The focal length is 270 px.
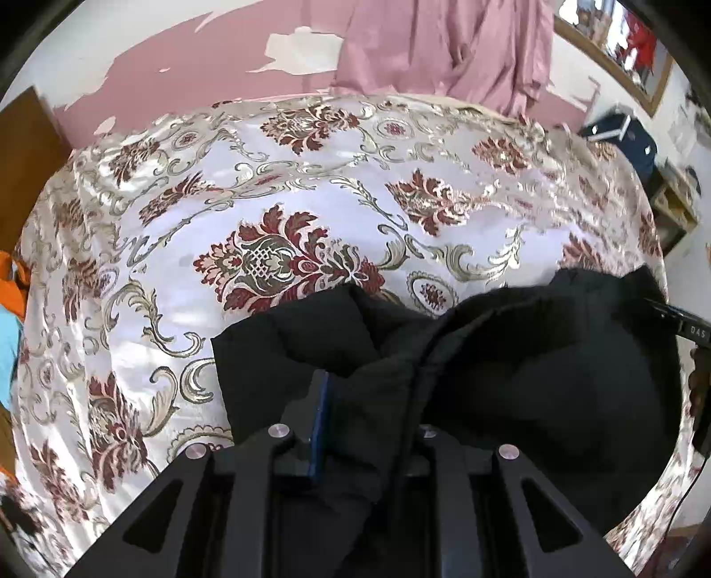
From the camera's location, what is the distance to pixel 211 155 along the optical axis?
418mm

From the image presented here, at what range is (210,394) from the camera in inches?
7.92

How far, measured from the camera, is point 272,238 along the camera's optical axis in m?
0.279

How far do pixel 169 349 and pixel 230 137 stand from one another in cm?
43.5

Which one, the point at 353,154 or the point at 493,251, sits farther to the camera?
the point at 353,154

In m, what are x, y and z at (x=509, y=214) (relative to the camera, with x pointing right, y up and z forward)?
(0.247, 0.149, 0.358)

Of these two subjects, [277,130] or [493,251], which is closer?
[493,251]

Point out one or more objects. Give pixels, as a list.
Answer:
- large black garment [511,383]
- wooden headboard [22,151]
- dark blue bag [622,134]

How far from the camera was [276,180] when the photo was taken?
35.0 cm

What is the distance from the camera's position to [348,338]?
0.224 meters

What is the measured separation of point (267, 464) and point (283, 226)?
10.48 inches

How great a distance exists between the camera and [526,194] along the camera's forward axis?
42.9 cm

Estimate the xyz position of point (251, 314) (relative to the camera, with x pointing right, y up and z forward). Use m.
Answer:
(-0.092, -0.004, 0.242)

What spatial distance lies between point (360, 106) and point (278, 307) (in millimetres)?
497

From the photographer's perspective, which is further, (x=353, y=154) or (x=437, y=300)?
(x=353, y=154)

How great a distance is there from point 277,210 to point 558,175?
0.714 metres

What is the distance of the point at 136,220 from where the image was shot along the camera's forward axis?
1.234ft

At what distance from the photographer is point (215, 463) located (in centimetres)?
6.7
